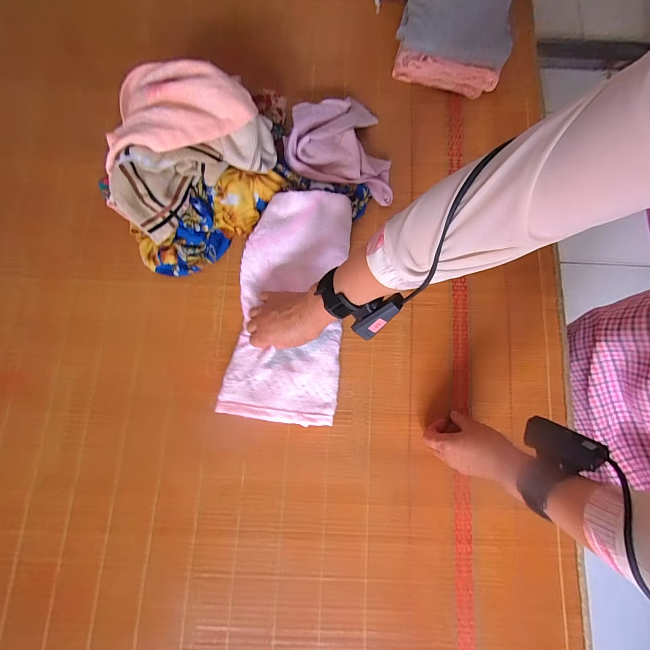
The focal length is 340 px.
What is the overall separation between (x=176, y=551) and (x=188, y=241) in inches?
18.63

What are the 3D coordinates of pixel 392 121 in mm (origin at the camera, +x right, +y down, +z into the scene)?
(126, -380, 628)

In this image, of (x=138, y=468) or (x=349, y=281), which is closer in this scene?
(x=349, y=281)

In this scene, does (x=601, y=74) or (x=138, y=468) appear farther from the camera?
(x=601, y=74)

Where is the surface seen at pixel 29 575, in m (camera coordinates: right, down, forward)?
(-0.424, 0.359, 0.482)

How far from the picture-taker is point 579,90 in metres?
1.42

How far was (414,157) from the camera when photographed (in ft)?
2.03

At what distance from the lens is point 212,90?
453 mm

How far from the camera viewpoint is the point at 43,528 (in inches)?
19.43

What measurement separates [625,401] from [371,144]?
0.59 m

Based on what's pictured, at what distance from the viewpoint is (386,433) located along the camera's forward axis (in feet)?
1.71

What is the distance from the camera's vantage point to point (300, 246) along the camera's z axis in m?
0.53

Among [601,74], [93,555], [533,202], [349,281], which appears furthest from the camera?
[601,74]

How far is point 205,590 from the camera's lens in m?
0.48

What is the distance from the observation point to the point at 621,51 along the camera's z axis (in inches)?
54.83

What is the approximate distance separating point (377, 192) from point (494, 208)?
0.36 m

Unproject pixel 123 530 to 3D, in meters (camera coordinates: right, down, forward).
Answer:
(-0.294, 0.301, 0.492)

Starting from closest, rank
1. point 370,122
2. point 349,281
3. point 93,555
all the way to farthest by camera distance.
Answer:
point 349,281, point 93,555, point 370,122

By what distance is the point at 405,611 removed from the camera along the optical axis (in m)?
0.47

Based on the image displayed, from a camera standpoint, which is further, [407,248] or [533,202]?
[407,248]

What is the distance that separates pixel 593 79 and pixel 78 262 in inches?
78.22

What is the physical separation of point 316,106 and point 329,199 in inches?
7.58

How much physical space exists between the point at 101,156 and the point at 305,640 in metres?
0.84
